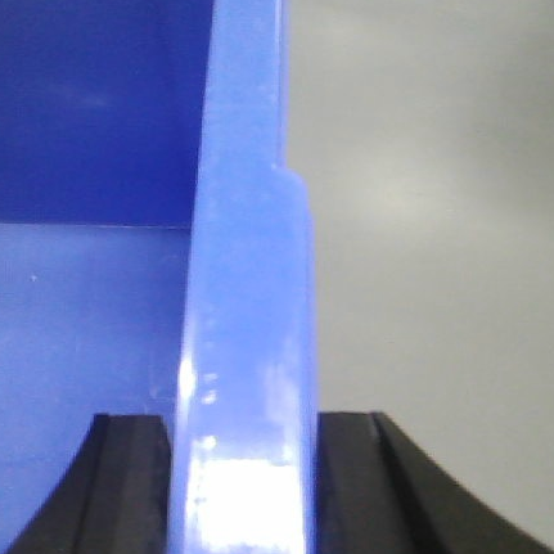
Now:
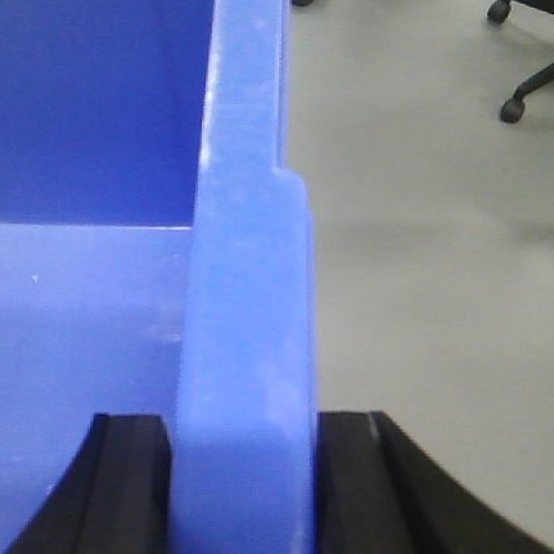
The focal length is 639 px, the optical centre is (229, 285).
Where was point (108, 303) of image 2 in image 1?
[107, 304]
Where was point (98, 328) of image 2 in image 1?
[97, 329]
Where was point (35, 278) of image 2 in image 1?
[33, 278]
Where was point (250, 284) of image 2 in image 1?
[250, 287]
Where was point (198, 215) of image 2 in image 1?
[198, 216]
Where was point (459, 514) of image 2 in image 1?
on the gripper
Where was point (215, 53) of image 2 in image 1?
[215, 53]
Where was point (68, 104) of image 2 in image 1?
[67, 104]
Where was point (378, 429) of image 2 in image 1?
on the gripper
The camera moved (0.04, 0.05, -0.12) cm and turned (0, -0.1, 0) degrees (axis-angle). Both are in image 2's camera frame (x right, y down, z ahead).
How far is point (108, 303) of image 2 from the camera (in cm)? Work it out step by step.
Same point in image 1: (107, 304)
Lens distortion: small
With the camera's turn undone = (107, 304) rotated by (0, 0.1, 0) degrees = (108, 304)
Shift in y = 304 − 303 = 1 px, too small to triangulate
Depth ≈ 31.1 cm
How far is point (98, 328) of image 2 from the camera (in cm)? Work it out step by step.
Same point in image 1: (97, 329)
Lens distortion: small
With the camera's turn undone = (97, 329) rotated by (0, 0.1, 0) degrees = (98, 329)
Shift in y = 329 − 328 = 1 px, too small to triangulate
Depth ≈ 30.4 cm
